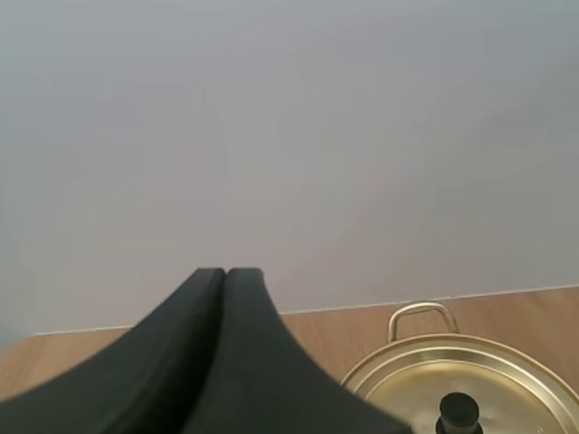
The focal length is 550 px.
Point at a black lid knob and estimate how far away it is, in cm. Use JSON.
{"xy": [459, 430], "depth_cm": 31.8}
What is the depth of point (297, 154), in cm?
47.2
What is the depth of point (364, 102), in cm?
44.8
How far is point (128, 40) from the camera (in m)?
0.421
